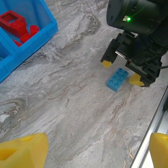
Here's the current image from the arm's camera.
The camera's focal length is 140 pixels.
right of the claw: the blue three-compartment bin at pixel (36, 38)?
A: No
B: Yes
A
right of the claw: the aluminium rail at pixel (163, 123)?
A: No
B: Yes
B
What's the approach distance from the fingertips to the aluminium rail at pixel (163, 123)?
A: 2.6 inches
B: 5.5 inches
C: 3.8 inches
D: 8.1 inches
D
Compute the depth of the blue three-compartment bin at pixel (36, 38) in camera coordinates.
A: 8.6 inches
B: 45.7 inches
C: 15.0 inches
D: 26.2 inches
C
